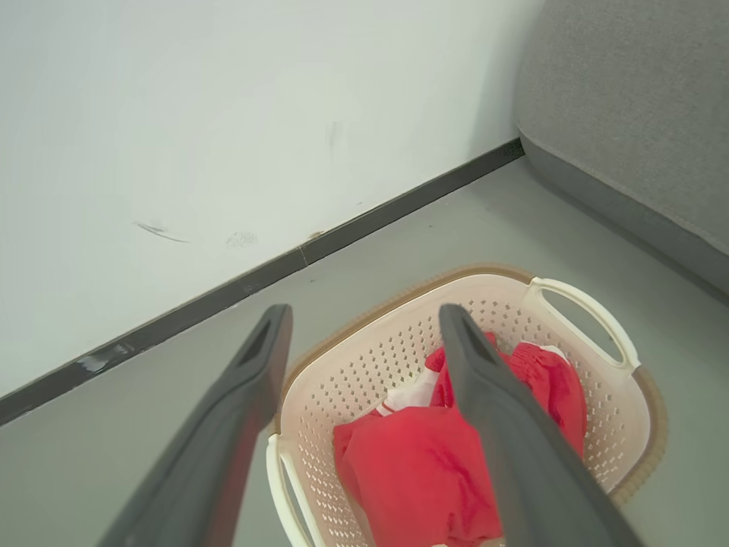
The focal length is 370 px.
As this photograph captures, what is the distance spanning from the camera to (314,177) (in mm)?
536

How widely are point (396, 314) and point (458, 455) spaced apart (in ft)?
0.443

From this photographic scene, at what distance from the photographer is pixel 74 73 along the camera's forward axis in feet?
1.095

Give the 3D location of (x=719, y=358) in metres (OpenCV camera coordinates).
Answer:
(0.428, 0.103, 0.426)

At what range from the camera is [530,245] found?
1.887ft

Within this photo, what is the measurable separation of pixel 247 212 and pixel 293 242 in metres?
0.098

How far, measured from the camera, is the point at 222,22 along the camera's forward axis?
1.181 ft

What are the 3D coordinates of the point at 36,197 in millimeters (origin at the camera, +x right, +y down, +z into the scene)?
(-346, -80, 387)

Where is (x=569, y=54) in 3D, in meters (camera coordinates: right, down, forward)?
(0.253, -0.271, 0.440)

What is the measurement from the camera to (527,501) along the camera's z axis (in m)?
0.061

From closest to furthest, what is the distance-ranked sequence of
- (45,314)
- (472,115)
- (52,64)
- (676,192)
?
(52,64) → (676,192) → (45,314) → (472,115)

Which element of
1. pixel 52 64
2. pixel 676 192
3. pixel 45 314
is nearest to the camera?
pixel 52 64

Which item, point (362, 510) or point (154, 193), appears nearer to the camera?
point (362, 510)

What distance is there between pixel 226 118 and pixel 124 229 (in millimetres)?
185

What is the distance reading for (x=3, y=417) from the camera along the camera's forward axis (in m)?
0.529

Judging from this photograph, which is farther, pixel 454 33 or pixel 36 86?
pixel 454 33

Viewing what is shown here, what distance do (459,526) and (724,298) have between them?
471 millimetres

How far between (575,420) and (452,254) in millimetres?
323

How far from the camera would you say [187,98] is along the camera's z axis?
0.393m

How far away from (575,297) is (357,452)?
9.74 inches

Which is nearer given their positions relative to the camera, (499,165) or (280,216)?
(280,216)

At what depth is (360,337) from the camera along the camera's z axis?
1.205 ft

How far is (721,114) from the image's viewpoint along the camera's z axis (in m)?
0.326
